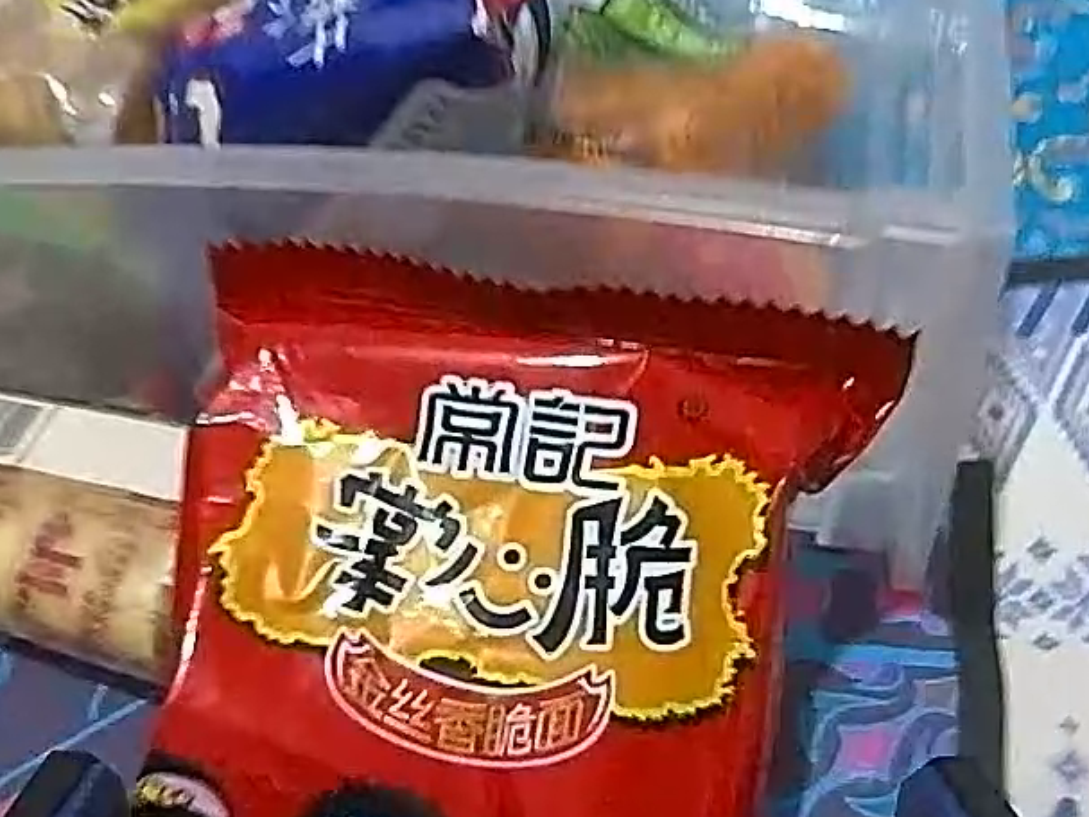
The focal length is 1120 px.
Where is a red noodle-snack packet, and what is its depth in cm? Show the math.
Position in the image: (444, 807)
Edge pixels: (180, 660), (763, 774)
Span in pixels = sqrt((763 - 180)**2 + (774 - 660)**2) = 594 px
Physical span ~ 6.7 cm
Depth = focal length * physical span / span in pixels = 1120 * 6.7 / 594 = 12.6 cm
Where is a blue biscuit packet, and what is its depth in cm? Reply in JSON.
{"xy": [424, 38], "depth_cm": 14.3}
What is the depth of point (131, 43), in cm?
18.5
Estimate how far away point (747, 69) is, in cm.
18.7
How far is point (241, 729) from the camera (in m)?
0.122
